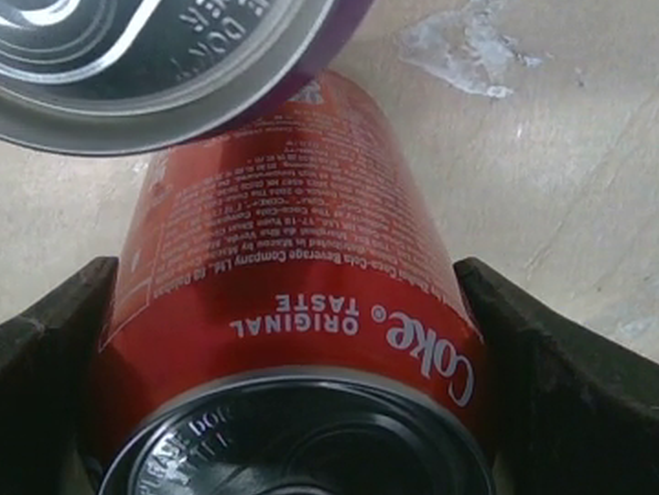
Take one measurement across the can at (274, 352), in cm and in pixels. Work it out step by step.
Real span ≈ 5.5 cm
Opposite edges: (95, 357), (483, 347)
Span in pixels = √((483 − 95)² + (357 − 347)²) = 388 px
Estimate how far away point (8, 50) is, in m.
0.071
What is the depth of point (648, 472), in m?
0.063
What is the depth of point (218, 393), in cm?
8.5
